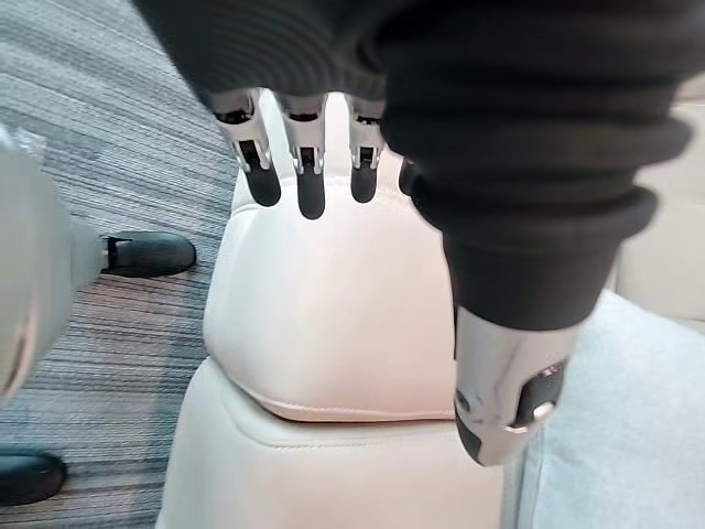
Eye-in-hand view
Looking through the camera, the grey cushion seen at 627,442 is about 0.305 m away.
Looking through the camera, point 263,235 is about 0.303 m away.
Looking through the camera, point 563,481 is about 0.328 m away.
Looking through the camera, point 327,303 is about 0.255 m away.
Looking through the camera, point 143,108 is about 0.548 m away.
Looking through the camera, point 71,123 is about 0.503 m away.
